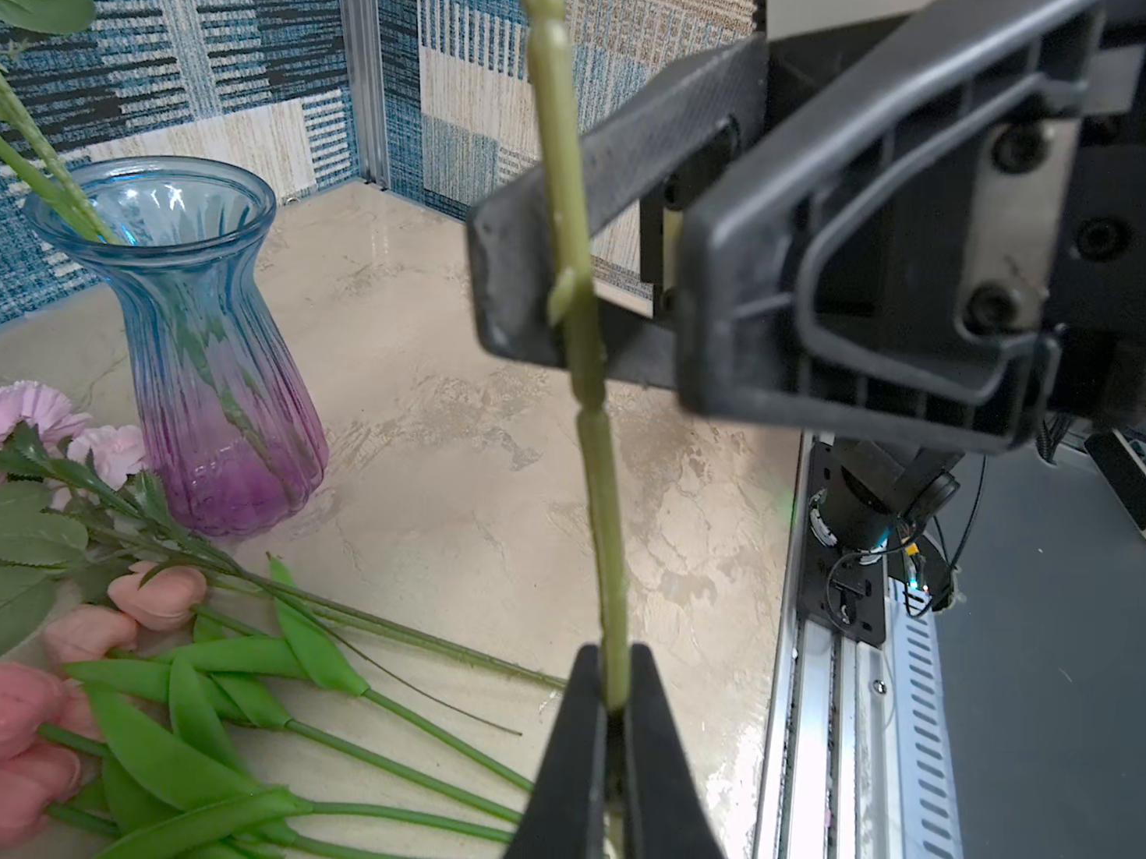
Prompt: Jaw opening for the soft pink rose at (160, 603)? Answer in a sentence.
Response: A grasp on the soft pink rose at (160, 603) requires a jaw opening of about 4.3 cm.

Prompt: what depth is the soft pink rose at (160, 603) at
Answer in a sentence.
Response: The distance between the lens and the soft pink rose at (160, 603) is 30.8 cm.

